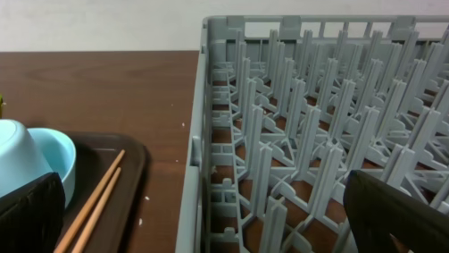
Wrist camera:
the pale blue cup seen at <54, 146> lateral position vs fingertips ... Left: 15.4 cm.
fingertips to the light-blue cup seen at <8, 172> ... 21.1 cm.
